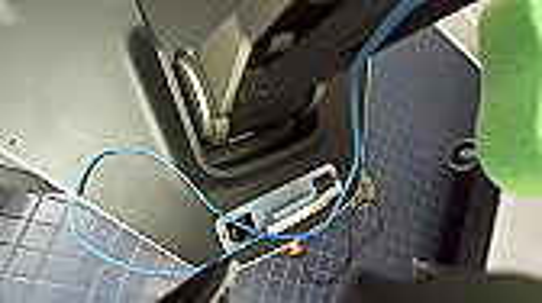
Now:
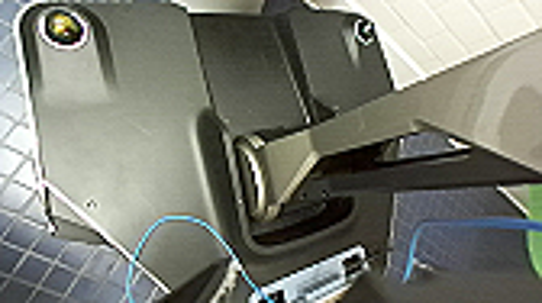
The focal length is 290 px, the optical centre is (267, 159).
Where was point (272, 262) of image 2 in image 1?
[235, 187]
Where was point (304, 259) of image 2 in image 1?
[269, 182]
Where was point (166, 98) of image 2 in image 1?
[86, 17]
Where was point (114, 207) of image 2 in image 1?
[44, 143]
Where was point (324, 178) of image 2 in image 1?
[260, 71]
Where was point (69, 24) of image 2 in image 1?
out of view
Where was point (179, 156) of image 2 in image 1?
[112, 82]
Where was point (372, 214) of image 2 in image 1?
[341, 131]
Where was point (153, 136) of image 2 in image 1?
[77, 62]
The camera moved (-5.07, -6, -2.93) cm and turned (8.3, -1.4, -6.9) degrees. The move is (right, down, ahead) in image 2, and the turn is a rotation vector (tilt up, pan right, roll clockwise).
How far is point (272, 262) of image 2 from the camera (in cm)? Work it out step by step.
In image 1: (235, 187)
Lens distortion: small
Without the rotation = (235, 187) rotated by (-8.3, 1.4, 6.9) degrees = (236, 226)
Parallax in x = 236 - 272 = -36 px
Pixels from centre = 236 - 267 = -31 px
Depth = (focal length × move right - pixels from centre × move ahead) / parallax = (290 × (-5.07) - (-31) × (-2.93)) / (-36) = (-1470.3 - 90.83) / (-36) = -1561.13 / (-36) = 43.4 cm
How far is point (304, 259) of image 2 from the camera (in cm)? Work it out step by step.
In image 1: (269, 182)
Lens distortion: small
Without the rotation = (269, 182) rotated by (-8.3, 1.4, 6.9) degrees = (271, 225)
Parallax in y = 225 - 259 = -34 px
Pixels from centre = 225 - 159 = 66 px
Depth = (focal length × move down - pixels from centre × move ahead) / parallax = (290 × (-6) - 66 × (-2.93)) / (-34) = (-1740 - (-193.38)) / (-34) = -1546.62 / (-34) = 45.5 cm
